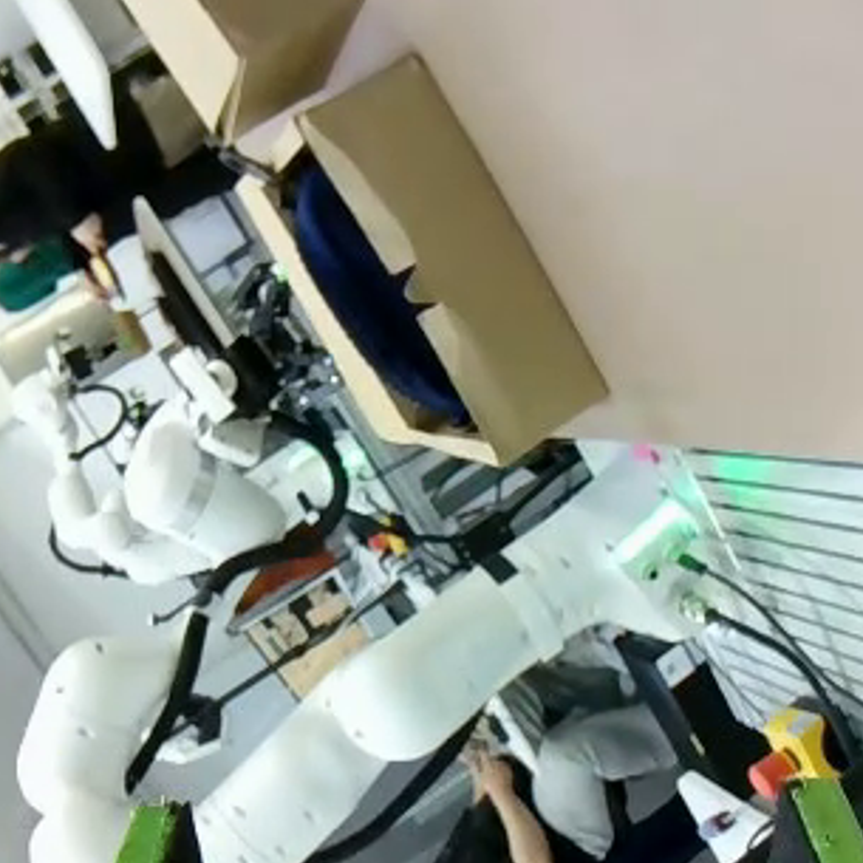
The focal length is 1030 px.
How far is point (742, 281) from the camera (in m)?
0.424
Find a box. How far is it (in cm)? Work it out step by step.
Pixel: (389, 140)
Opposite edges: (323, 105), (517, 457)
Size in pixels = √((517 - 323)² + (457 - 105)²) = 402 px
Real size ≈ 23.7 cm
Distance = focal length · real size / size in pixels = 1030 · 23.7 / 402 = 60.7 cm
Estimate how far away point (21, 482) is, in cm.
586.1
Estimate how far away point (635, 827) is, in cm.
313.1
